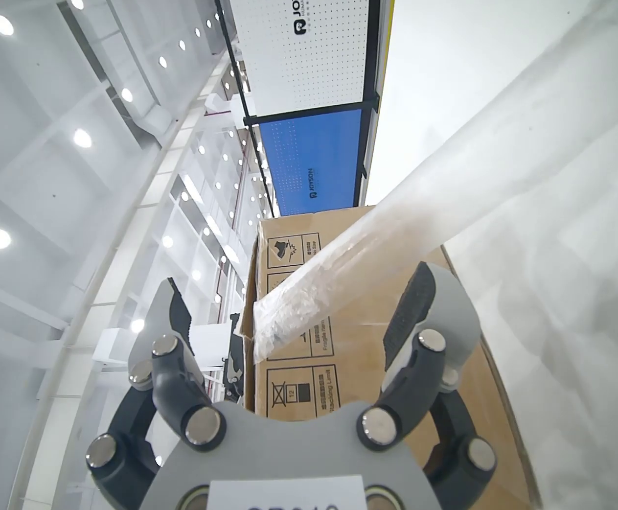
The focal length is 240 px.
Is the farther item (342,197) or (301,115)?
(342,197)

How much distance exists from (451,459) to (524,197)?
13.2 cm

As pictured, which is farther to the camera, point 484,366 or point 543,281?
point 484,366

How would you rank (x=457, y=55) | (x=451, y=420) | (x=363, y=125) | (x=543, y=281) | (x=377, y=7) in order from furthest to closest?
(x=363, y=125), (x=377, y=7), (x=457, y=55), (x=543, y=281), (x=451, y=420)

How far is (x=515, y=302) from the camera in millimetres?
144

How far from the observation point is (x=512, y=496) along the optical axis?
0.128m

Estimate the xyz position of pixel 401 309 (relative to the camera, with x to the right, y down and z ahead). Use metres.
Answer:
(0.036, 0.022, 0.094)

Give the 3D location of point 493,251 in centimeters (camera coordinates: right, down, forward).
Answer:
(12.2, -0.1, 15.6)

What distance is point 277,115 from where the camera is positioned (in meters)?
2.013

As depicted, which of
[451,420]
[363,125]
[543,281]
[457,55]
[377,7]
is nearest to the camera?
[451,420]

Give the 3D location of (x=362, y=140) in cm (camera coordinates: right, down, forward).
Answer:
(50.1, -106.1, 223.5)

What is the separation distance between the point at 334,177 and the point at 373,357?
245.7 centimetres

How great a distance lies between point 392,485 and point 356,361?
0.121m

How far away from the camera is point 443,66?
172mm

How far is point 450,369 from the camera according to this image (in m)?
0.076

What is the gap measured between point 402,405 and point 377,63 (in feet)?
8.174

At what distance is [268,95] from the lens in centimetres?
199.8

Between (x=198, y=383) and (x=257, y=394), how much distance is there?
0.099 m

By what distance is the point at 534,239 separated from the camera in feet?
0.405

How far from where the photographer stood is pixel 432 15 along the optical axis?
0.170 m

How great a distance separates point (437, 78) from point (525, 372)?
0.717ft

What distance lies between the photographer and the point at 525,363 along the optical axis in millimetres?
140

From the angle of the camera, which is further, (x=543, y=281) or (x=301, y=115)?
(x=301, y=115)
